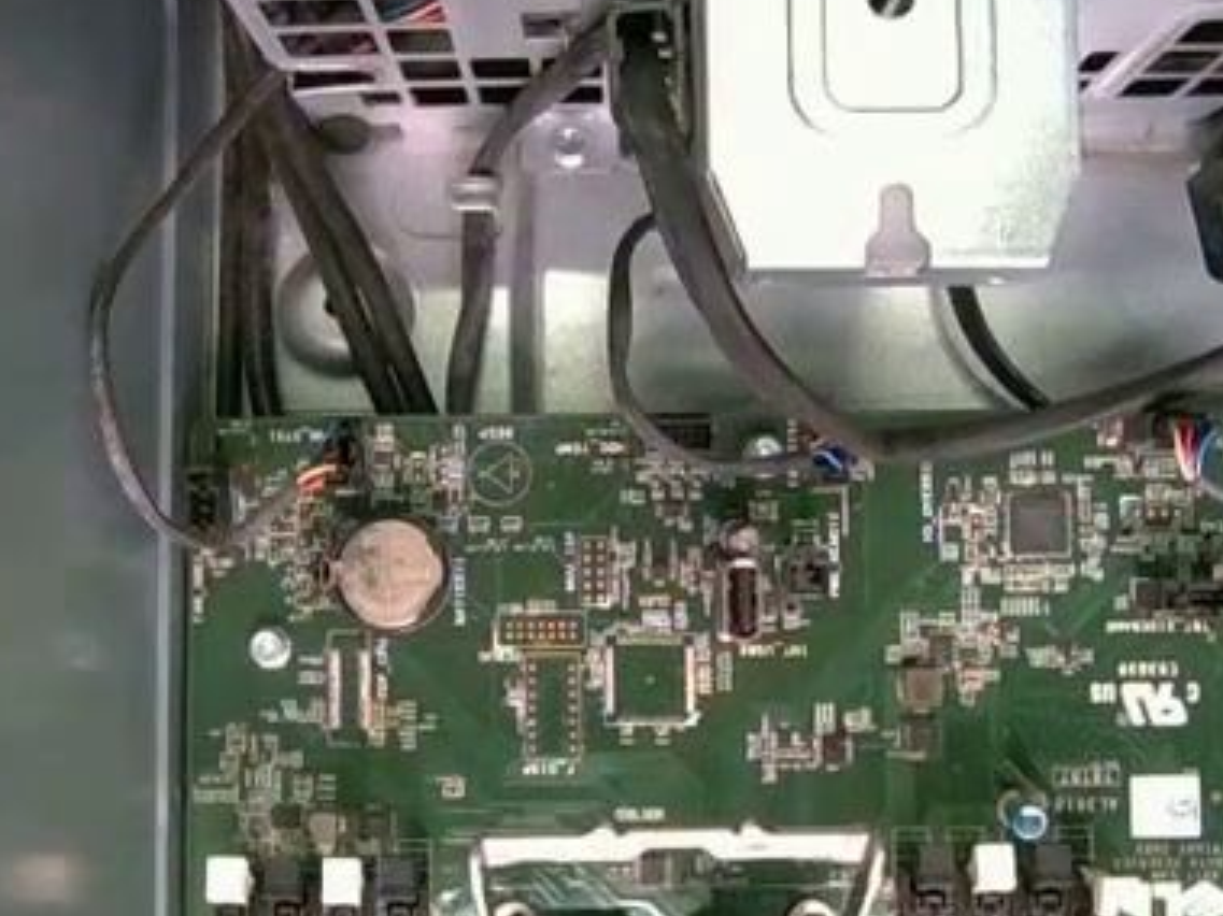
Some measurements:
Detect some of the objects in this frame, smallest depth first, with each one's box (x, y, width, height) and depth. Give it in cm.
black cable: [445, 19, 165, 397]; 23.1 cm
black cable: [87, 71, 210, 484]; 23.5 cm
black cable: [607, 216, 209, 261]; 23.5 cm
black cable: [949, 287, 103, 123]; 24.8 cm
black cable: [265, 94, 171, 322]; 25.8 cm

